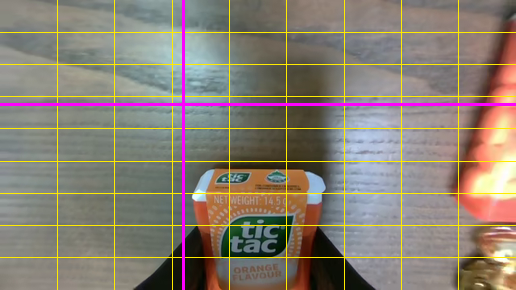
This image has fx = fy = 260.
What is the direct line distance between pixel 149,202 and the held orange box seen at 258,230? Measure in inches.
About 2 in

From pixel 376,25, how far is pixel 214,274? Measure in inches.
About 4 in

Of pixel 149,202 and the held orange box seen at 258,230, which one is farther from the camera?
Pixel 149,202

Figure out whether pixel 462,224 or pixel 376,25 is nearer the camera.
Pixel 376,25

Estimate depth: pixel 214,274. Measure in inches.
About 3 in

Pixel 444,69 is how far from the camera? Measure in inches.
About 3 in

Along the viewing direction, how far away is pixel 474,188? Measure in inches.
About 3 in

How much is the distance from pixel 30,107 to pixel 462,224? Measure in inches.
About 6 in

